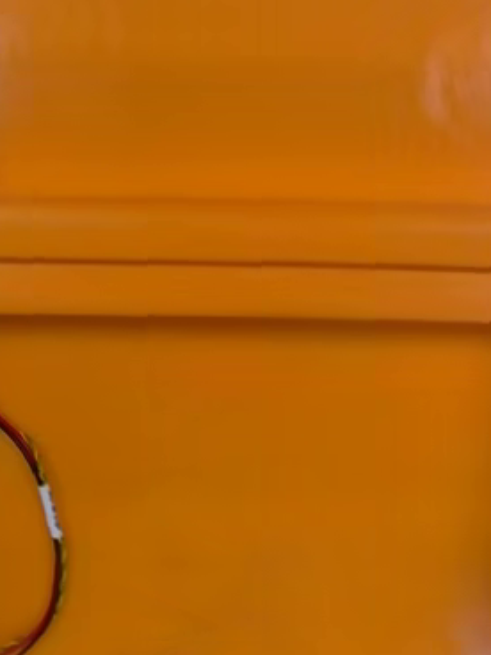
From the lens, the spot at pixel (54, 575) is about 29.0 cm away.
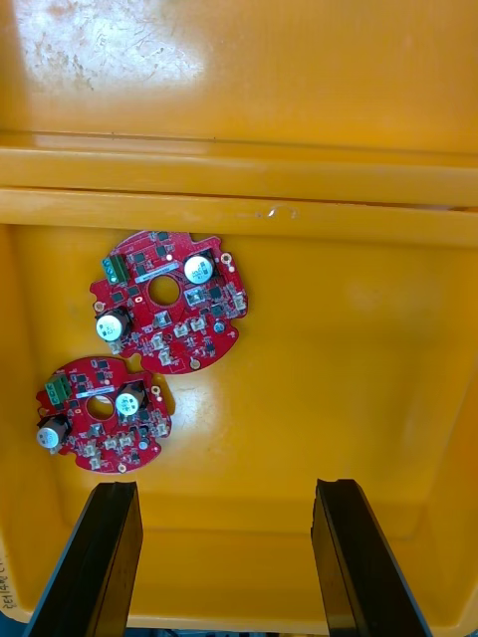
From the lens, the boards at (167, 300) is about 24.2 cm away.
